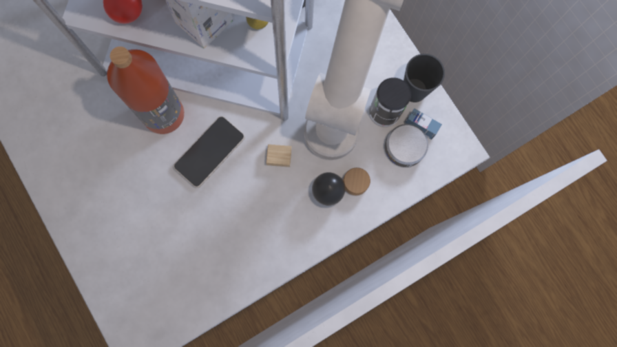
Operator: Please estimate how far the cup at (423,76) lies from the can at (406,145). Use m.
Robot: Roughly 0.16 metres.
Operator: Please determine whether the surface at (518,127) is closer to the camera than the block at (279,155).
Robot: No
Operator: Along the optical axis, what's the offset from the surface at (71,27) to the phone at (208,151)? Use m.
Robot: Around 0.19 metres deeper.
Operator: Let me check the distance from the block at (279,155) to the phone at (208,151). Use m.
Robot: roughly 0.14 metres
